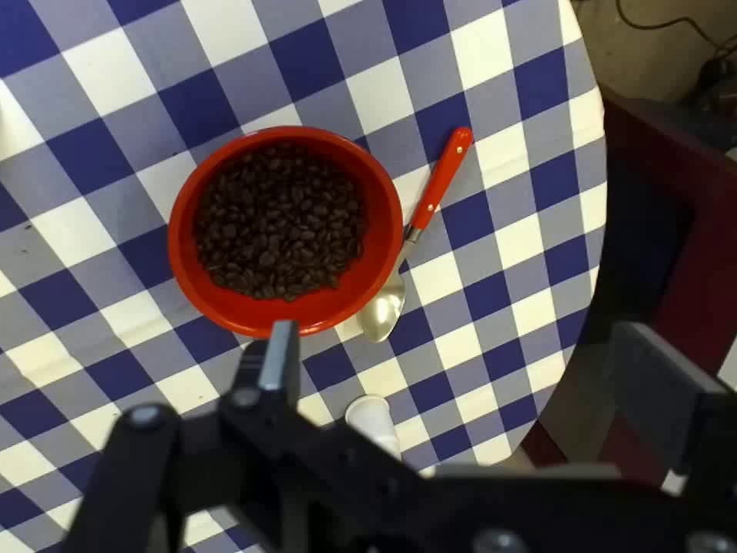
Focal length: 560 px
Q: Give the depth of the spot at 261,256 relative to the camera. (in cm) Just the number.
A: 42.1
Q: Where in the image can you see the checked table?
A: 68,346
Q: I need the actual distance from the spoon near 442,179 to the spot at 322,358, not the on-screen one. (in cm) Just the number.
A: 19.7
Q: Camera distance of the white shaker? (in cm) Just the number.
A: 53.9
